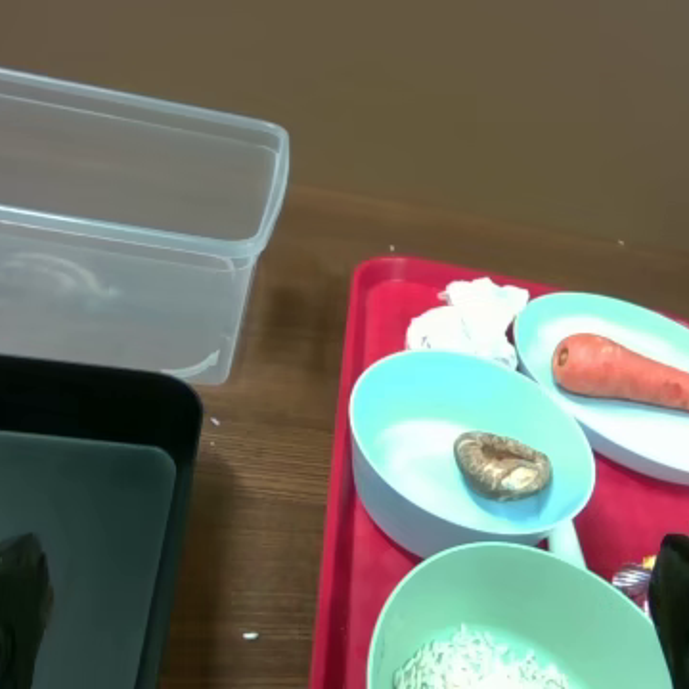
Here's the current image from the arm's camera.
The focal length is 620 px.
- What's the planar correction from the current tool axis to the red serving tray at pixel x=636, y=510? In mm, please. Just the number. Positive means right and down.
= (+156, +159)
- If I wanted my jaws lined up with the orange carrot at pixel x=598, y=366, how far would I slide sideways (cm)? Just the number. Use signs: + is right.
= +15.1
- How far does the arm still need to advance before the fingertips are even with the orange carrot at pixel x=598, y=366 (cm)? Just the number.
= 26.8
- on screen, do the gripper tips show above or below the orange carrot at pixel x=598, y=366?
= below
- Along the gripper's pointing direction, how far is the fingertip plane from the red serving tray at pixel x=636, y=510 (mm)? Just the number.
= 196
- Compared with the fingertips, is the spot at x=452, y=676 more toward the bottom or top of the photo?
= bottom
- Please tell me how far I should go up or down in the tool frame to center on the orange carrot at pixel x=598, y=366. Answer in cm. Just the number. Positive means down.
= +10.8
